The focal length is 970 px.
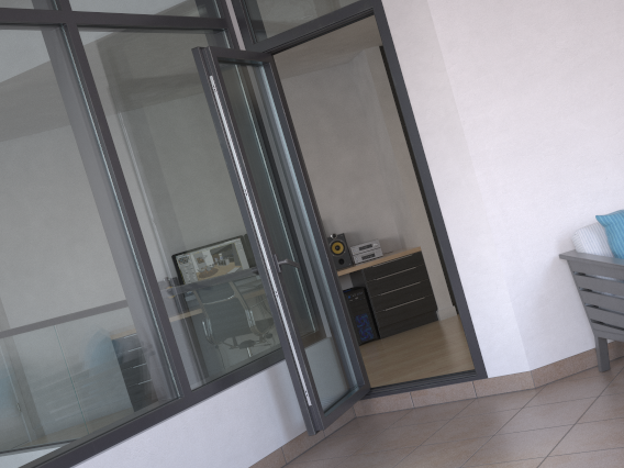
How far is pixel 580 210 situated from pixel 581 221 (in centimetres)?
6

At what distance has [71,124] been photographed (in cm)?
450

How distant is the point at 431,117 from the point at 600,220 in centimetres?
103

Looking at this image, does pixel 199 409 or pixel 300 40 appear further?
pixel 300 40

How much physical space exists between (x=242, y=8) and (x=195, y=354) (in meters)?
2.04

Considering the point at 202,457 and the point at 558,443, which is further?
the point at 202,457

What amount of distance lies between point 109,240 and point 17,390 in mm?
879

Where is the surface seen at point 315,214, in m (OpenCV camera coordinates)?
(0.02, -0.11, 5.56)

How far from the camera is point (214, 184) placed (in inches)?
206

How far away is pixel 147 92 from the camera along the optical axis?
498cm

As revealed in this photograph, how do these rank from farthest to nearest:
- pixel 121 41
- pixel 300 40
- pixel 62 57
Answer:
pixel 300 40, pixel 121 41, pixel 62 57

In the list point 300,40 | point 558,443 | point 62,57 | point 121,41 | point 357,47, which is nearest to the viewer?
point 558,443

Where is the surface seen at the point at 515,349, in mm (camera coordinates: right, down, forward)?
(1081, 614, 5084)

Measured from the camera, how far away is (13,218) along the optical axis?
4.11 metres

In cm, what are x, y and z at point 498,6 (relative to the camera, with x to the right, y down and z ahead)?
(97, -119, 511)

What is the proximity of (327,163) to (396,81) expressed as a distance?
4.68 meters

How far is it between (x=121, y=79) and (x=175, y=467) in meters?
1.87

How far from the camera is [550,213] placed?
5.12 metres

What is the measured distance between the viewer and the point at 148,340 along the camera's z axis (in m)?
4.56

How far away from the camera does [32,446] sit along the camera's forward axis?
153 inches

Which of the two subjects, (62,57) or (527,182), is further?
(527,182)

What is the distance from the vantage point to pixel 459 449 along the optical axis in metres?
4.34

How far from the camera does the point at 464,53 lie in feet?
16.6
